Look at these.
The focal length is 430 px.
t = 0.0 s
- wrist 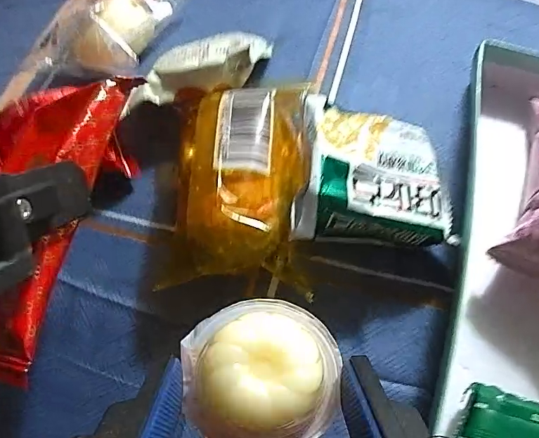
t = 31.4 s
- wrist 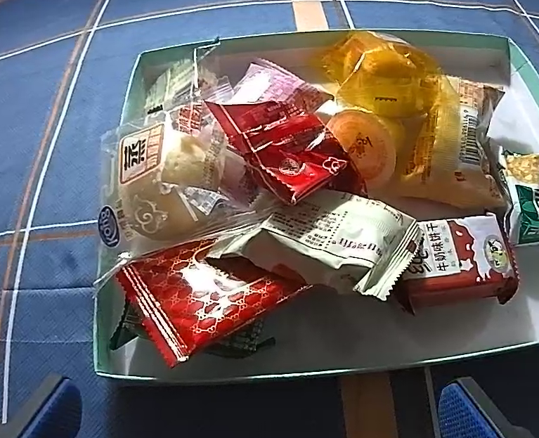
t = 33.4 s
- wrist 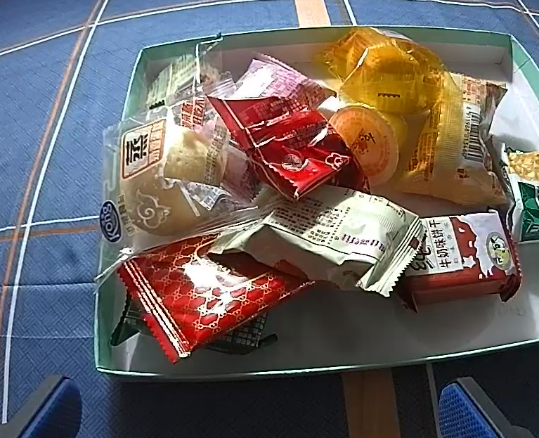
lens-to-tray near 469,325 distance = 20.8 centimeters
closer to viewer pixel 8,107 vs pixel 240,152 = pixel 240,152
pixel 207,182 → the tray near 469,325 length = 15.3 centimeters
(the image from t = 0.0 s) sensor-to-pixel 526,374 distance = 15.6 centimeters
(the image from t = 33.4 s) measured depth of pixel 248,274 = 18.7 centimeters
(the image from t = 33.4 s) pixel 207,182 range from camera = 19.6 centimeters
